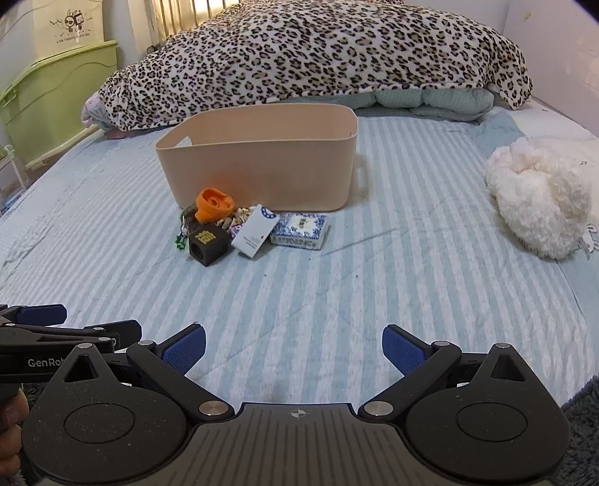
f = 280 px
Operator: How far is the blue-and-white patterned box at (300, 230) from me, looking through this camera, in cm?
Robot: 32.9 cm
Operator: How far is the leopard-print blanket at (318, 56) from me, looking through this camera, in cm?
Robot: 58.0 cm
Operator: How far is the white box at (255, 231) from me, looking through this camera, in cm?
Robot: 32.1 cm
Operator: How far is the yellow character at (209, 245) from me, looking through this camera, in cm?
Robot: 31.3 cm
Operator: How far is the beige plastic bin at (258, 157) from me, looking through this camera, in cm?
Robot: 32.5 cm
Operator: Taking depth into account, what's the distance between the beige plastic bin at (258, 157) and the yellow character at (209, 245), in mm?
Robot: 123 mm
